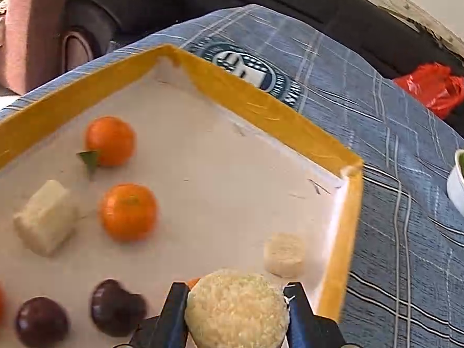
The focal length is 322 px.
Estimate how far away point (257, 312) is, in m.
0.095
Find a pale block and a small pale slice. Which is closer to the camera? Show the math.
Pale block: at (47, 217), depth ~ 14.9 cm
Small pale slice: at (284, 254), depth ~ 21.1 cm
Compare the depths: 14.9 < 21.1
Closer: pale block
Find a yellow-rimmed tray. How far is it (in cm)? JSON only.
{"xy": [348, 232], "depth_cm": 21.9}
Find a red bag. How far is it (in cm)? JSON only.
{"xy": [431, 95], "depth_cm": 95.6}
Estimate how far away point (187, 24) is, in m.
0.419
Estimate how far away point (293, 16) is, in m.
1.279
